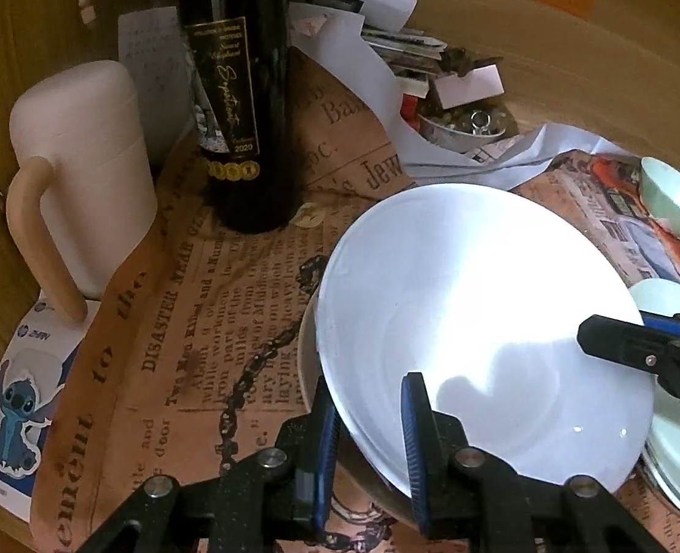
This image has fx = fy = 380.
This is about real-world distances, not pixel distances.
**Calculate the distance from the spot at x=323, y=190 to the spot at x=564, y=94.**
About 35.6 cm.

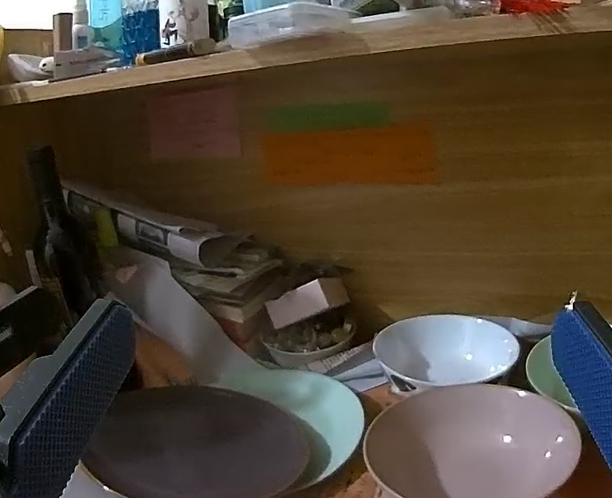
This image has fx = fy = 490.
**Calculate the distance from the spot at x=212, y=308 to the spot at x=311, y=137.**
About 22.3 cm.

